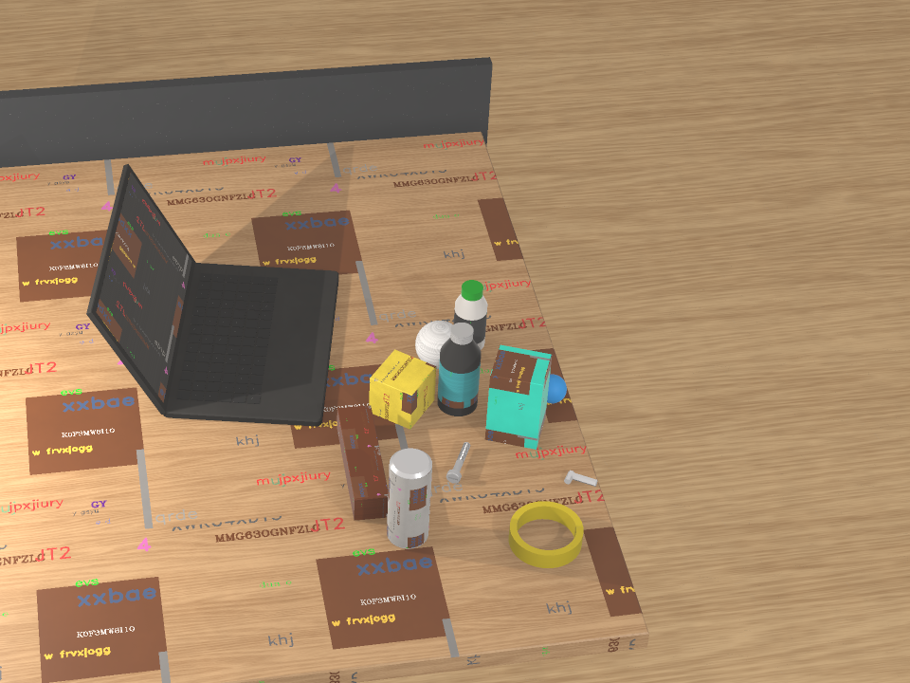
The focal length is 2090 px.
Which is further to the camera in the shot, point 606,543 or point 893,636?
point 893,636

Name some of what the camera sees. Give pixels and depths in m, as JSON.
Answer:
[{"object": "can", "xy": [409, 498], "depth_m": 2.578}]

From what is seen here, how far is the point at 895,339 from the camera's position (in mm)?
4005

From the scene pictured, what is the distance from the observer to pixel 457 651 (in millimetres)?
2524

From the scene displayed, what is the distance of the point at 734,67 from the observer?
4666mm

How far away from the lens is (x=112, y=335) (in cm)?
271.1

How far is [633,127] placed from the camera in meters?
4.48

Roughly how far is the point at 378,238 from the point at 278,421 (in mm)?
422

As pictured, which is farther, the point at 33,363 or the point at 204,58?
the point at 204,58

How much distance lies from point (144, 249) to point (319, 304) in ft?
0.86

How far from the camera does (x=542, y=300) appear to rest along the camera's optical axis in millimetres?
4041

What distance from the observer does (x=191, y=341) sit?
9.502 ft

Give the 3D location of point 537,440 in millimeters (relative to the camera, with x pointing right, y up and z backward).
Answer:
(111, -132, -2784)

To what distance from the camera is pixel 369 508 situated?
266.5cm

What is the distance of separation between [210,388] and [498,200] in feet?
1.98

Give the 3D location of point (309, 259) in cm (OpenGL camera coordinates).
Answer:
(-21.3, 12.0, -306.0)

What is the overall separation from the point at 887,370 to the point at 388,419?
144.4 centimetres

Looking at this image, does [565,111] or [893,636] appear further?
[565,111]
